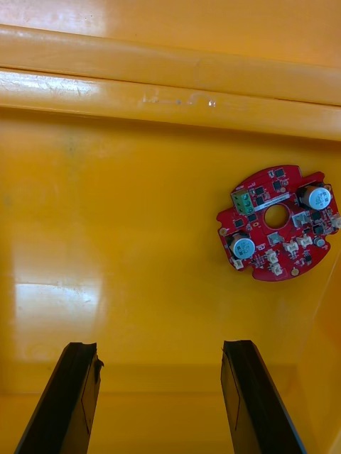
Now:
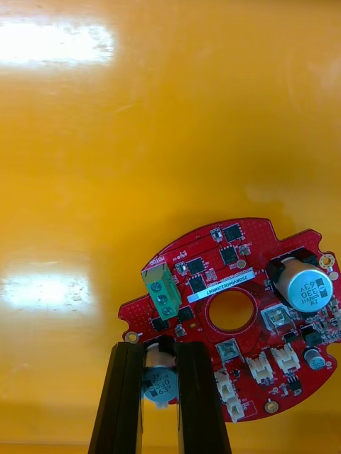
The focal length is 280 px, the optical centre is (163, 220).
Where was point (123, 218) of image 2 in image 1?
[155, 248]
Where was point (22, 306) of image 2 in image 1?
[90, 299]
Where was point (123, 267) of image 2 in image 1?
[153, 275]
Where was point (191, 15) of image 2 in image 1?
[195, 154]
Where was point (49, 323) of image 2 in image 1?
[105, 309]
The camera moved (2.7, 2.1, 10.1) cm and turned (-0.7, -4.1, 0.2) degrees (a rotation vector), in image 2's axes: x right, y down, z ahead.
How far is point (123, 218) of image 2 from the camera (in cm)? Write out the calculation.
Same point in image 1: (155, 248)
Lens distortion: small
With the camera's turn undone = (155, 248) rotated by (0.7, 4.1, -0.2) degrees = (175, 245)
Shift in x = 175 - 123 = 52 px
Pixels from centre = 175 - 163 = 12 px
Depth = (focal length × move right - pixels from centre × move ahead) / shift = (280 × 2.7 - 12 × 10.1) / 52 = (756 - 121.2) / 52 = 634.8 / 52 = 12.2 cm
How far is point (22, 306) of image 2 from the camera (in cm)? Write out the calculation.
Same point in image 1: (90, 299)
Lens distortion: small
With the camera's turn undone = (90, 299) rotated by (0.7, 4.1, -0.2) degrees = (112, 294)
Shift in x = 112 - 22 = 90 px
Pixels from centre = 112 - 163 = -51 px
Depth = (focal length × move right - pixels from centre × move ahead) / shift = (280 × 2.7 - (-51) × 10.1) / 90 = (756 - (-515.1)) / 90 = 1271.1 / 90 = 14.1 cm
